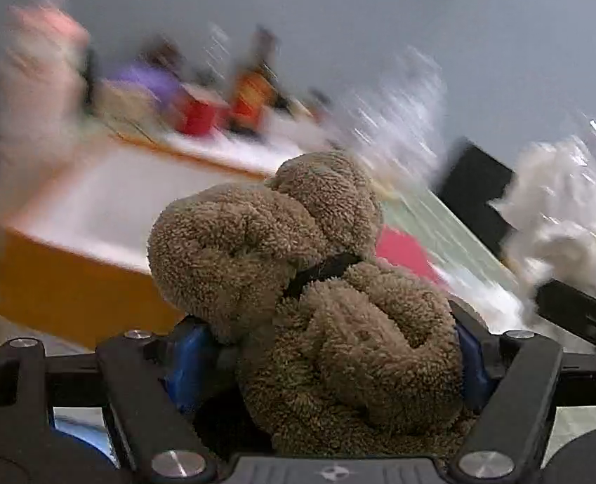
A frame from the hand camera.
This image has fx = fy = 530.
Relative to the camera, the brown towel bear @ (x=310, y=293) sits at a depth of 13 centimetres.
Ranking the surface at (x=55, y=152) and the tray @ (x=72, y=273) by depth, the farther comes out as the surface at (x=55, y=152).
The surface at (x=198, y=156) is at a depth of 56 centimetres.
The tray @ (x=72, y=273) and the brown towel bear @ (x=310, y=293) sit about 21 centimetres from each other.
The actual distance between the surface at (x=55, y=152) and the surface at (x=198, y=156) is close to 17 centimetres.
